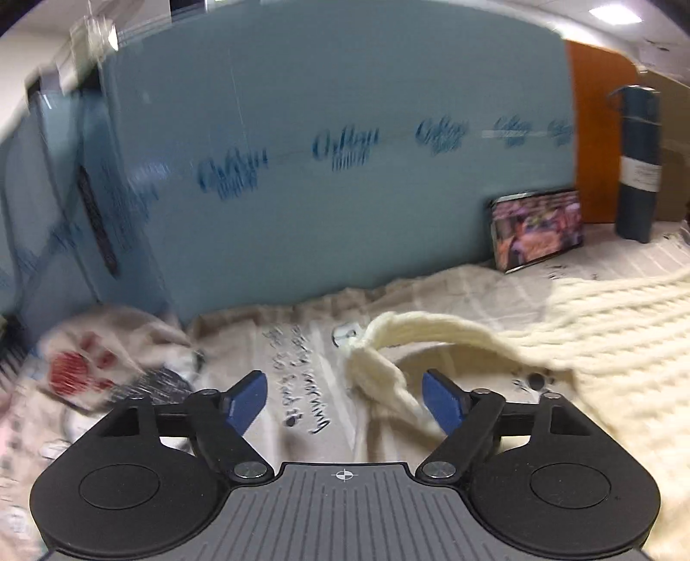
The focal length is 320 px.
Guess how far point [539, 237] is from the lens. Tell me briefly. Looks like 0.283m.
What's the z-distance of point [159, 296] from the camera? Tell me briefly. Roughly 0.229m.
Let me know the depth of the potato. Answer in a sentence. I'd need a view that shows the potato, and this one doesn't.
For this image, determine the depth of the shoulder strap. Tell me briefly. Estimated at 0.153m.
